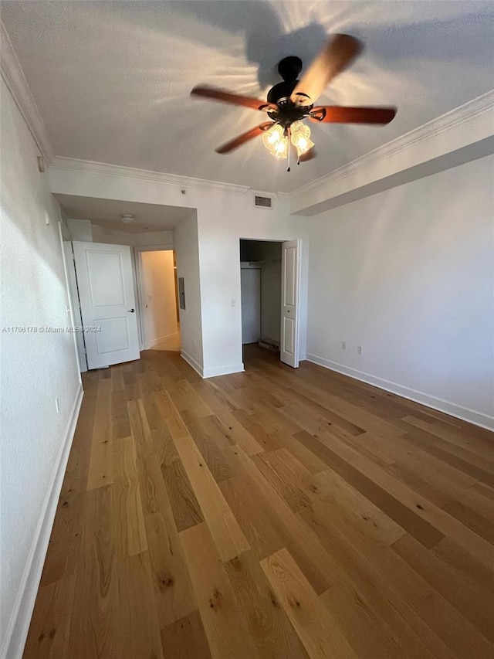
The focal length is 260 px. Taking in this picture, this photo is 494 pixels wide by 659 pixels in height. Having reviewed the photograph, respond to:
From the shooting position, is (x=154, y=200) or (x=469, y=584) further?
(x=154, y=200)

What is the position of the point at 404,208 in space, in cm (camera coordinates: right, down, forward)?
(178, -137, 293)

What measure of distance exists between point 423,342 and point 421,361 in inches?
8.8

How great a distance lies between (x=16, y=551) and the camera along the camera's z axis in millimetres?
1102

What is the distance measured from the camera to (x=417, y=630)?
3.44ft

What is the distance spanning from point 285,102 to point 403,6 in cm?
66

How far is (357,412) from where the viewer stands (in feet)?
9.07

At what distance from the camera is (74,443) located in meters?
2.30

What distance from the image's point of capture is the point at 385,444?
2217 mm

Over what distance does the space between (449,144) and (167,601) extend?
361 centimetres

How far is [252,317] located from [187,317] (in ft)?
5.73

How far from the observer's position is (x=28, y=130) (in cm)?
203

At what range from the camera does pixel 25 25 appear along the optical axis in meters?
1.33

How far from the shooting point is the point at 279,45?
1451mm

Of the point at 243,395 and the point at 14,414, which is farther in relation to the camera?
the point at 243,395

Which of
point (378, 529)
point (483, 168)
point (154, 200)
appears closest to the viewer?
point (378, 529)

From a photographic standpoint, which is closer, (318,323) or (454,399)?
(454,399)

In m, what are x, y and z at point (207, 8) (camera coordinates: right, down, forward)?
(-0.19, -1.57, 1.26)

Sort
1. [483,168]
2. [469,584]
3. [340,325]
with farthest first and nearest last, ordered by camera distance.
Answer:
[340,325] → [483,168] → [469,584]

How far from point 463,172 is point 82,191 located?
3894 mm

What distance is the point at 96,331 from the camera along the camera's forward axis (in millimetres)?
4223

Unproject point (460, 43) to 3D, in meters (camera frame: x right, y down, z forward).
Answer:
(1.22, -1.64, 1.48)

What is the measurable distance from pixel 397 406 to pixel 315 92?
293cm
